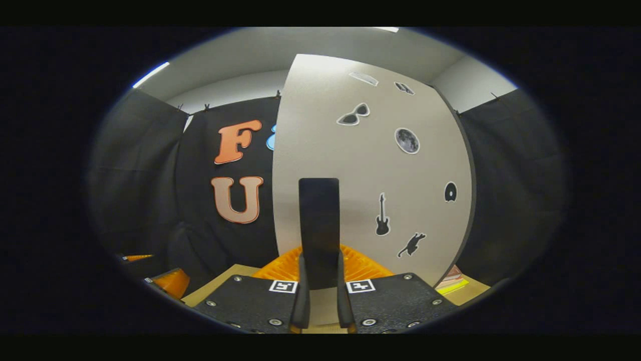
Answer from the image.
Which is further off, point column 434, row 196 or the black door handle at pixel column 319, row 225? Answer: Point column 434, row 196 is further away.
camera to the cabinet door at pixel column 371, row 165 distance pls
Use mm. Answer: Depth: 178 mm.
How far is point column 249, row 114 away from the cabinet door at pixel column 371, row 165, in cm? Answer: Around 87.1 cm.
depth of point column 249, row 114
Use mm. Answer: 768 mm or so.
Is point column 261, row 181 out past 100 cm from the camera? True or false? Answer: False.
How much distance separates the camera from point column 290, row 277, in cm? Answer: About 8.7 cm from the camera.
